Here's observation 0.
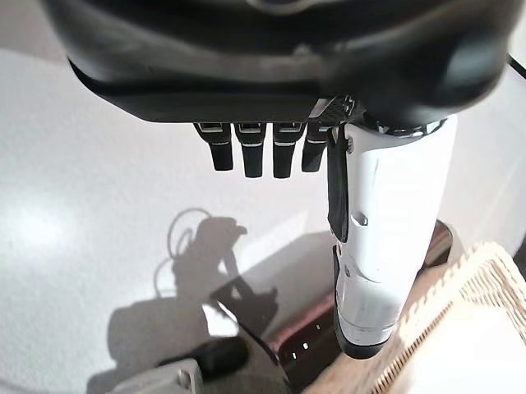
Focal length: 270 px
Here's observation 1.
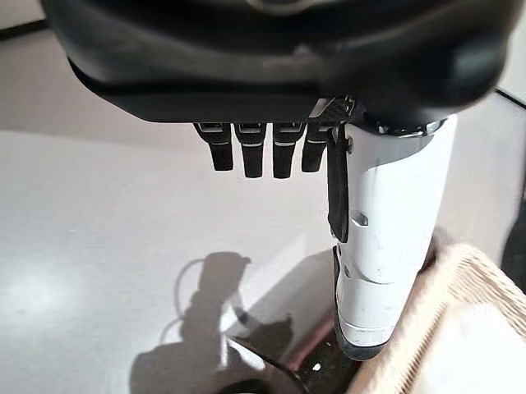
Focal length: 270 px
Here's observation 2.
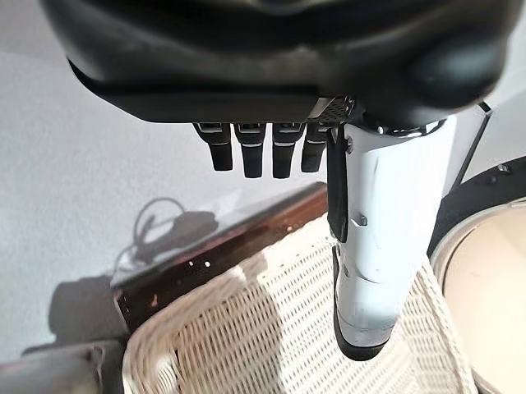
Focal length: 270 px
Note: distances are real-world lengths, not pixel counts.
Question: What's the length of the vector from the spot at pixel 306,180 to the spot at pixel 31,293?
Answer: 67.8cm.

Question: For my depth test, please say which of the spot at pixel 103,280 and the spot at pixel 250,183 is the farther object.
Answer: The spot at pixel 250,183.

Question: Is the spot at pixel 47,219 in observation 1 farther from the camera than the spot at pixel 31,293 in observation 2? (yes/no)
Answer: Yes.

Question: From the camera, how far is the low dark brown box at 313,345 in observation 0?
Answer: 23.9cm.

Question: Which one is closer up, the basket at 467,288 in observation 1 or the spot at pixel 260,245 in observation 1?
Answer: The basket at 467,288 in observation 1.

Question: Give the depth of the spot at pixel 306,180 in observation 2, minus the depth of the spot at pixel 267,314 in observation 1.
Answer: 23.8cm.

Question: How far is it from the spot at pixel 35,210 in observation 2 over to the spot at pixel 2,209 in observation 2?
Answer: 5.1cm.

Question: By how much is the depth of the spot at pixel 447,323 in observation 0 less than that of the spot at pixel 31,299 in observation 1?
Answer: 23.3cm.

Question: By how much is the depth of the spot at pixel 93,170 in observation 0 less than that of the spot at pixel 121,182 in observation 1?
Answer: 8.5cm.

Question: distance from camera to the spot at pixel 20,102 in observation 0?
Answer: 57.4cm.

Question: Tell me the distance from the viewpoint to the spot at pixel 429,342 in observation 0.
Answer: 25.8cm.

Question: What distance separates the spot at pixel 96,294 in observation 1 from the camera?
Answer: 53.0cm.

